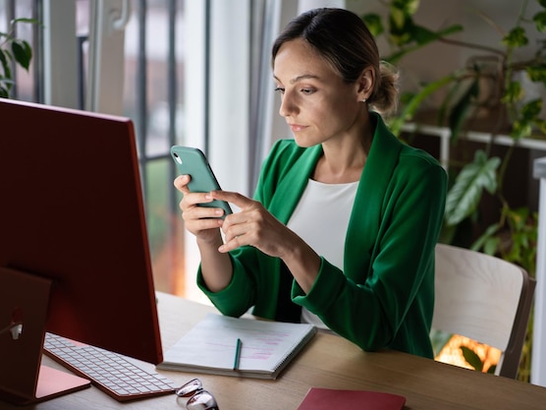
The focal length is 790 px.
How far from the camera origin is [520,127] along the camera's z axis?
2865 millimetres

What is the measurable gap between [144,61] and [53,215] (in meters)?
1.59

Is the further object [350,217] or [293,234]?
[350,217]

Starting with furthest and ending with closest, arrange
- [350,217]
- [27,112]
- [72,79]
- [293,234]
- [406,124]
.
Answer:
1. [406,124]
2. [72,79]
3. [350,217]
4. [293,234]
5. [27,112]

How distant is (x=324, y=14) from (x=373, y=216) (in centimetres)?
41

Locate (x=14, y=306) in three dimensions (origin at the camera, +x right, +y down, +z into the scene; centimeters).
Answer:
(-38, 15, 116)

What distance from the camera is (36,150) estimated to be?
1.05 meters

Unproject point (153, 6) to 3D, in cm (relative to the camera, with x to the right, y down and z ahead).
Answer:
(-39, -65, 256)

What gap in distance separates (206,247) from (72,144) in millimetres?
547

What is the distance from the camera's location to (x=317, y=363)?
135cm

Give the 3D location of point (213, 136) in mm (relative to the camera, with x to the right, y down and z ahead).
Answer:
(-218, -252, 2892)

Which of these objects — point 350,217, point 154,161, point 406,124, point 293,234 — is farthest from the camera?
point 406,124

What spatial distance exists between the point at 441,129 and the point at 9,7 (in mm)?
1749

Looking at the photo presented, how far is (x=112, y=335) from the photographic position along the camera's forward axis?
1105mm

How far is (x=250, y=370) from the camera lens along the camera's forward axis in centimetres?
129

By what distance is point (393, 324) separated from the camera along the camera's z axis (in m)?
1.44

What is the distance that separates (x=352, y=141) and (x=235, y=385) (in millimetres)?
627

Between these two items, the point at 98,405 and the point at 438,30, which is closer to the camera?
the point at 98,405

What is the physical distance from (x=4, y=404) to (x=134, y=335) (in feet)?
0.85

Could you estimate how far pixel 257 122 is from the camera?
3.04m

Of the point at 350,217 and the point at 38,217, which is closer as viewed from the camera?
the point at 38,217

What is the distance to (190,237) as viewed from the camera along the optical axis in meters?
2.83

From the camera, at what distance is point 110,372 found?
1287 mm
